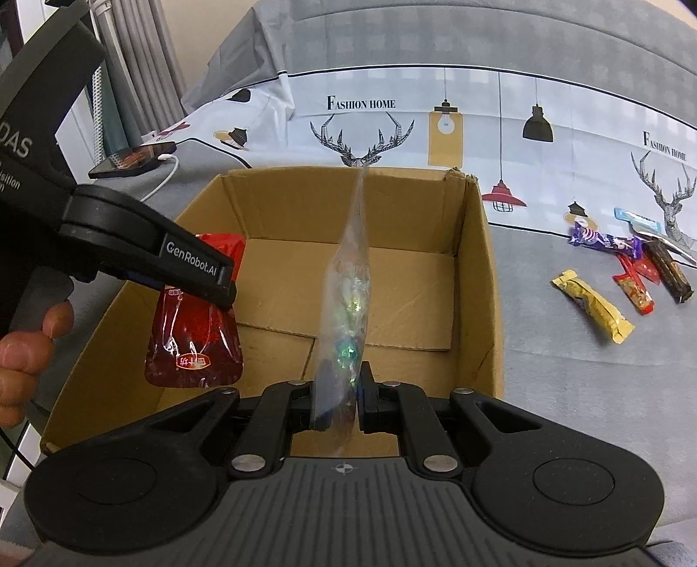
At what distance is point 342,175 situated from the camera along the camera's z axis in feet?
1.056

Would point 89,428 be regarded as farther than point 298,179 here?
No

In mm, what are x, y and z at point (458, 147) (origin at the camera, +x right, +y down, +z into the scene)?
(196, -248, 506)

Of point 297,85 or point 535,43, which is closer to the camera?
point 535,43

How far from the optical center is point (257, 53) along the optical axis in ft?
1.722

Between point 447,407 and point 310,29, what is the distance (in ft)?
2.218

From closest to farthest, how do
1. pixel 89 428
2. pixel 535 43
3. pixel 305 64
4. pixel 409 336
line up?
1. pixel 89 428
2. pixel 409 336
3. pixel 535 43
4. pixel 305 64

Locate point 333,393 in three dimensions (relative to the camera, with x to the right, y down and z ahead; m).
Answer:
(-0.004, 0.034, 0.102)

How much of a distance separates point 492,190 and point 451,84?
20.4cm

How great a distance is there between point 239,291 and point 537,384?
33.0 centimetres

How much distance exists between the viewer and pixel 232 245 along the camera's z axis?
0.738 feet

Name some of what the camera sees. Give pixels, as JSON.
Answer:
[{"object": "clear candy bag", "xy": [346, 300]}]

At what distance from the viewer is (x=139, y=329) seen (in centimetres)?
24.8

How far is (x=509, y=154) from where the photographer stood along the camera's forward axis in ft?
1.563

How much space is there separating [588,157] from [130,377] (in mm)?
714

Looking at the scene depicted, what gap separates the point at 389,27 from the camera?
17.46 inches

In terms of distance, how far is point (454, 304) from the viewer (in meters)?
0.306

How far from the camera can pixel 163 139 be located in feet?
1.356
